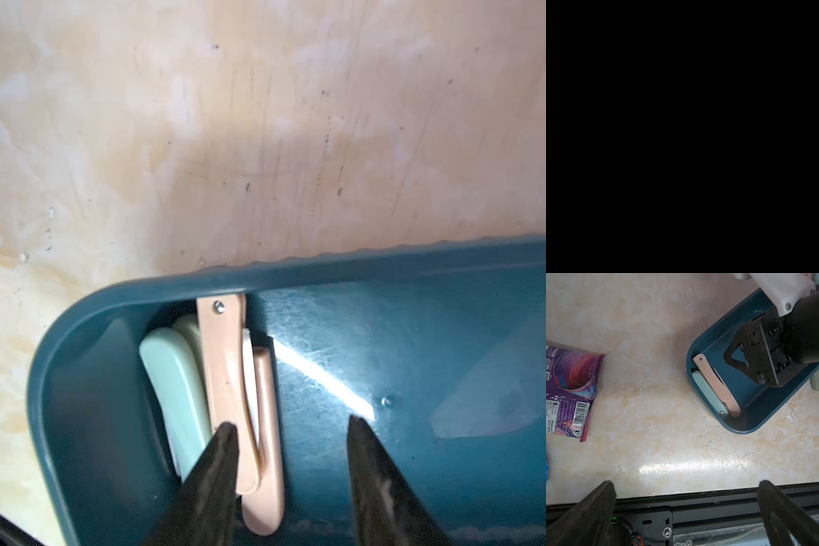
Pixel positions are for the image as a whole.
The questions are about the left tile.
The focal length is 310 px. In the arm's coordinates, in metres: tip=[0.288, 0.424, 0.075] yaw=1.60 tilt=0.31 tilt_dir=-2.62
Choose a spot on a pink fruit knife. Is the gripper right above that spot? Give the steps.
Pink fruit knife: at (224, 359)
Spot straight below the gripper: (314, 356)
Error right in the picture ≈ -0.036 m
Error up in the picture ≈ 0.007 m
Picture right, in the arm's axes = (cos(yaw), sin(yaw)) = (cos(1.60), sin(1.60)) = (-0.029, 1.000)
Picture up, in the arm's axes = (-sin(yaw), cos(yaw)) = (-1.000, -0.029)
Move = error right × picture right + error up × picture up = -0.036 × (-0.029, 1.000) + 0.007 × (-1.000, -0.029) = (-0.006, -0.036) m
Target = tip + move = (0.288, 0.424) + (-0.006, -0.036) = (0.282, 0.388) m
Length of the move = √((-0.006)² + (-0.036)²) = 0.036 m
Lined up (within 0.02 m)? 0.036 ≥ 0.02, so no
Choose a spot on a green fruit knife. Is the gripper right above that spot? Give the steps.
Green fruit knife: at (177, 379)
Spot straight below the gripper: (314, 356)
Error right in the picture ≈ -0.059 m
Error up in the picture ≈ -0.003 m
Picture right, in the arm's axes = (cos(yaw), sin(yaw)) = (cos(1.60), sin(1.60)) = (-0.029, 1.000)
Picture up, in the arm's axes = (-sin(yaw), cos(yaw)) = (-1.000, -0.029)
Move = error right × picture right + error up × picture up = -0.059 × (-0.029, 1.000) + (-0.003) × (-1.000, -0.029) = (0.005, -0.059) m
Target = tip + move = (0.288, 0.424) + (0.005, -0.059) = (0.293, 0.365) m
Length of the move = √(0.005² + (-0.059)²) = 0.059 m
Lined up (within 0.02 m)? 0.059 ≥ 0.02, so no
